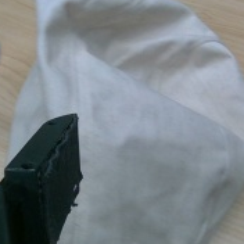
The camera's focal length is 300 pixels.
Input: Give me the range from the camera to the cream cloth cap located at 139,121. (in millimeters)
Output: It's 172 mm away.
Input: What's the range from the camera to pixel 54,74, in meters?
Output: Its depth is about 0.169 m.
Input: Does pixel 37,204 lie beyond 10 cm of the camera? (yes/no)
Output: No
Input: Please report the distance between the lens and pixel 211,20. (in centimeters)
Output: 33.9 cm or so.
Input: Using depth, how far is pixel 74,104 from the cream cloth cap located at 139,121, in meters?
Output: I'd say 0.038 m.
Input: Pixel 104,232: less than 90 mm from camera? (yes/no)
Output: No
